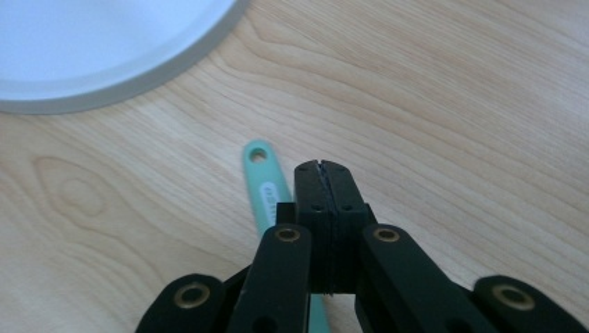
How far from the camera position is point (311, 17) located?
0.571 ft

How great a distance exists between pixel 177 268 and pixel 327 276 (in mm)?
75

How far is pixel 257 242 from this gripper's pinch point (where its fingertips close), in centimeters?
3.9

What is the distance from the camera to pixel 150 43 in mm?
155

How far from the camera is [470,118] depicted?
0.150 m

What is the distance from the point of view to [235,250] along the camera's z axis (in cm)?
12.8

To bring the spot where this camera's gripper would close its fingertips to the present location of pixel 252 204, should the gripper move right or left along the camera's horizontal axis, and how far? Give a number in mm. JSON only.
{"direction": "left", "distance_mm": 27}

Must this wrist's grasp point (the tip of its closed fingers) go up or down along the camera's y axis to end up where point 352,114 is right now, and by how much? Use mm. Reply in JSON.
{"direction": "up", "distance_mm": 32}

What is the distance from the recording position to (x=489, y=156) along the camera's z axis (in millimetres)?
142

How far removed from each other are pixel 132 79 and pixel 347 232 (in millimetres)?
131

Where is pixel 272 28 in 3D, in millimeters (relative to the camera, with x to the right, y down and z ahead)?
(-12, -78, 171)

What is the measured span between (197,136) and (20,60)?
0.100 m

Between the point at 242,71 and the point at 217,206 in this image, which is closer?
the point at 217,206

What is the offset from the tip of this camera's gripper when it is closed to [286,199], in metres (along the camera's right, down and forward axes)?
(-0.012, 0.008, 0.020)

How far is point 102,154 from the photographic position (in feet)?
0.471

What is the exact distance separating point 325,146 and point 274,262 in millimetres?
91

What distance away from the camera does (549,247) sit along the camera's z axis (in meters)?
0.127

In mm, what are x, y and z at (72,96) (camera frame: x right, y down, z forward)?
(-106, -34, 144)

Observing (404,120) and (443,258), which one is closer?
(443,258)

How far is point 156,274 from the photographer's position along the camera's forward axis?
0.124 m

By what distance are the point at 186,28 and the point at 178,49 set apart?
0.047 feet

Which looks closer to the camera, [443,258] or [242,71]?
[443,258]

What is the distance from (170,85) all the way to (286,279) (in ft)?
0.444

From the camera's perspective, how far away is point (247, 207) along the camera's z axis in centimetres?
13.4

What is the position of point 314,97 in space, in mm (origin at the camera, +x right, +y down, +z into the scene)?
(11, -35, 155)
